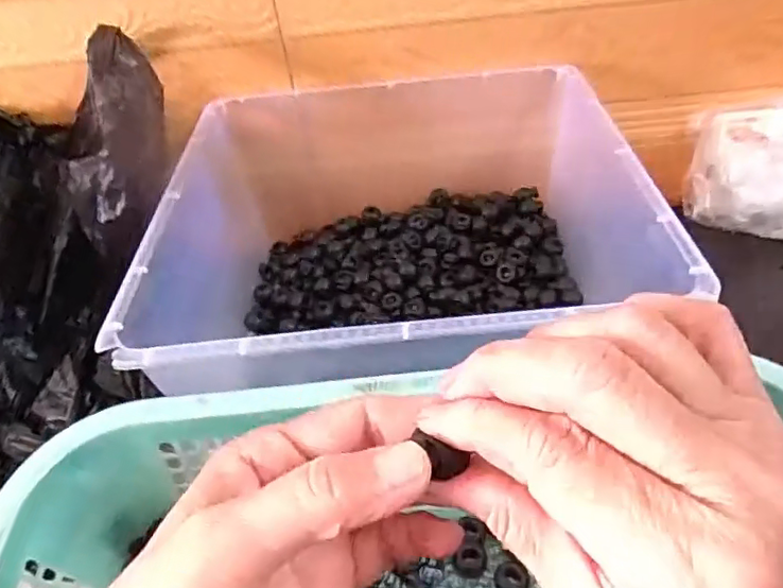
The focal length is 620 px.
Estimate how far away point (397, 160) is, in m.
0.38
